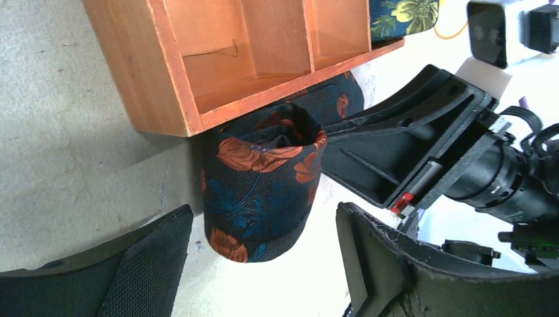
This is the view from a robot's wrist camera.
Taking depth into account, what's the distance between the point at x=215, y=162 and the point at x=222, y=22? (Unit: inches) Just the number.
3.3
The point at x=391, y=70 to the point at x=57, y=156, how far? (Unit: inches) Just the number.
15.5
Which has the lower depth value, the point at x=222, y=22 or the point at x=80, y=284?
point at x=80, y=284
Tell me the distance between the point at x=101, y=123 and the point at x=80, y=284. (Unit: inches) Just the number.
3.2
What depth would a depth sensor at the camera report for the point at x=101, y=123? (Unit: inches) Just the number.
4.9
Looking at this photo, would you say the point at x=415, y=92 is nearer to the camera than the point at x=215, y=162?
No.
